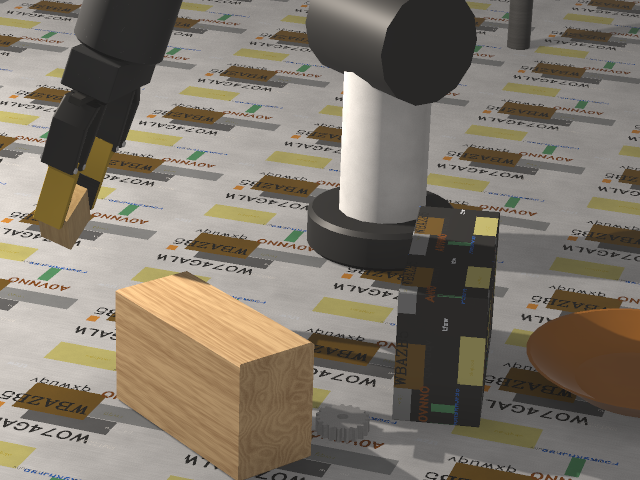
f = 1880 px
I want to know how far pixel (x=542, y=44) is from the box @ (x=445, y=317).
3.4 feet
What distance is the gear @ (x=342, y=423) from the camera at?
4.4 feet
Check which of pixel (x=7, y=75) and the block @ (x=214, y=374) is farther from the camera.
pixel (x=7, y=75)
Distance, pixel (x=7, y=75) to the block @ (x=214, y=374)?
3.1 feet
